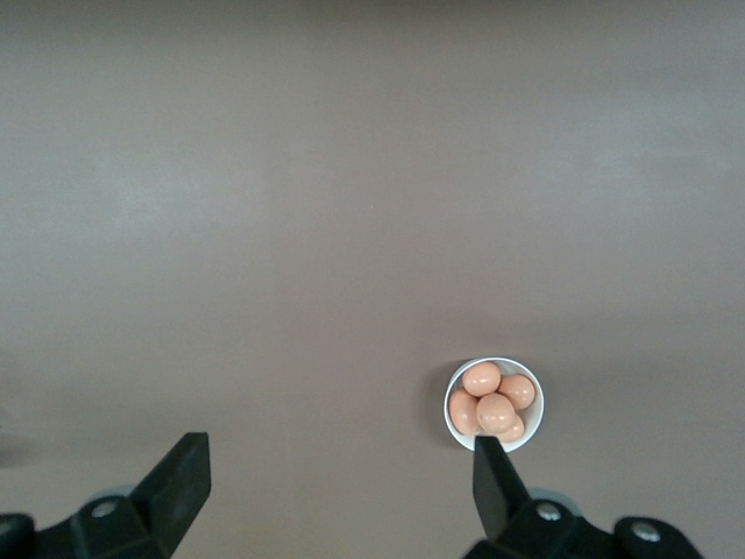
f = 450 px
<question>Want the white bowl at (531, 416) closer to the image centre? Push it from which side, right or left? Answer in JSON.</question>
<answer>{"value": "right"}</answer>
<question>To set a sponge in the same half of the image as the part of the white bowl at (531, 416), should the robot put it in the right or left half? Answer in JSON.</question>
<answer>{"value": "right"}</answer>
